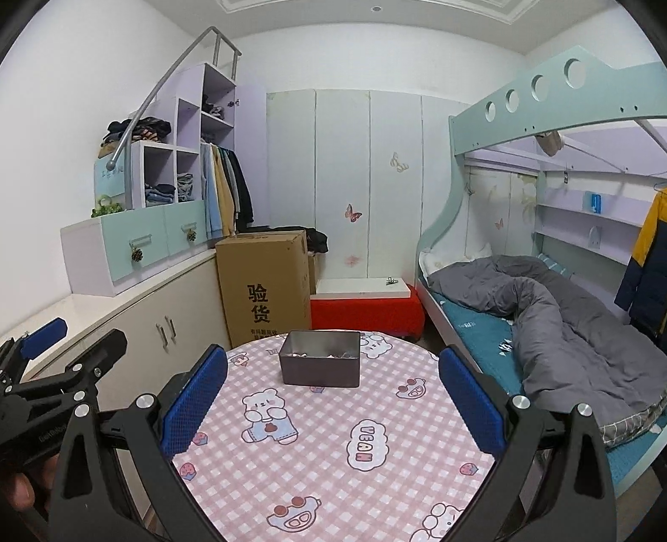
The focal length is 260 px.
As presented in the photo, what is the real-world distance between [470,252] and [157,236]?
2.09m

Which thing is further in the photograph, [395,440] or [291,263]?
[291,263]

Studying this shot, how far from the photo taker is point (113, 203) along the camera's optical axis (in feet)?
2.65

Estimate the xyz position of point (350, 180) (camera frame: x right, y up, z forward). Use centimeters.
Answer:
(12.6, 65.5, 181.9)

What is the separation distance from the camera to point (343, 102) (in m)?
1.65

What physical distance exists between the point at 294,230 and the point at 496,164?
1636 millimetres

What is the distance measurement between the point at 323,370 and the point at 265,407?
121 mm

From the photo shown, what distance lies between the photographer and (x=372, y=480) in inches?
10.06

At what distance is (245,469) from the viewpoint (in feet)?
0.88

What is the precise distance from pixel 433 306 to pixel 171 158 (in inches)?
66.46

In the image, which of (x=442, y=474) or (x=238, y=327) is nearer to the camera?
(x=442, y=474)

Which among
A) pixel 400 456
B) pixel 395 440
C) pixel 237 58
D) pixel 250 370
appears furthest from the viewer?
pixel 237 58

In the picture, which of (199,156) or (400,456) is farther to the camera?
(199,156)

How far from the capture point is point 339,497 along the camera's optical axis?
9.13 inches

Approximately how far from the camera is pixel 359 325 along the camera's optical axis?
1734 millimetres

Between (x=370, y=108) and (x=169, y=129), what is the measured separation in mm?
1371

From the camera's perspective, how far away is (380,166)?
1776 millimetres

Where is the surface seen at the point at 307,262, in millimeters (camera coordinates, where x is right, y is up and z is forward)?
(-158, 54, 1630)

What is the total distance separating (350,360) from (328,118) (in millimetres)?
1788

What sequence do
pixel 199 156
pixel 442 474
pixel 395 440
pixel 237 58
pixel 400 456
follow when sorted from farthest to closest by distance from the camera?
1. pixel 237 58
2. pixel 199 156
3. pixel 395 440
4. pixel 400 456
5. pixel 442 474

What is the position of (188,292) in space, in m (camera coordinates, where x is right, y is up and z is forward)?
(-0.652, -0.094, 1.054)

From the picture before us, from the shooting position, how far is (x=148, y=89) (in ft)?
3.47

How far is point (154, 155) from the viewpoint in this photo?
97.2cm
